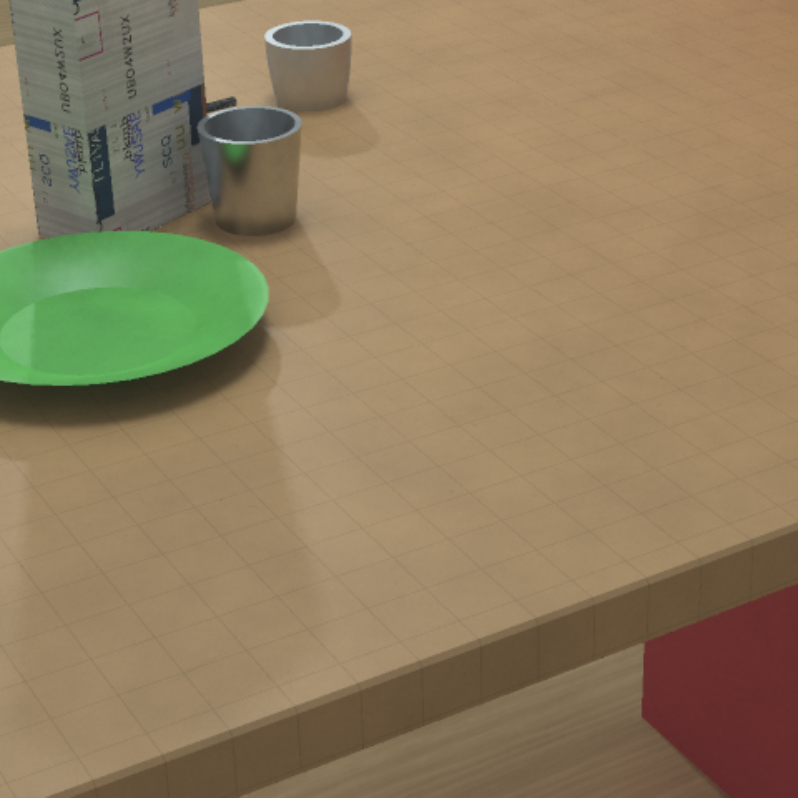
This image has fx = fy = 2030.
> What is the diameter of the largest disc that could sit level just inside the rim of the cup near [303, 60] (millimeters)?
42 mm
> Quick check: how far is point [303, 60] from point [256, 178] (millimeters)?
177 mm
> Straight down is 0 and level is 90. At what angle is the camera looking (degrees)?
61°
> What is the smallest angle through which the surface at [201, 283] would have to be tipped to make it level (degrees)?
24°
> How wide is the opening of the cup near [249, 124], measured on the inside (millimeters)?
47 mm
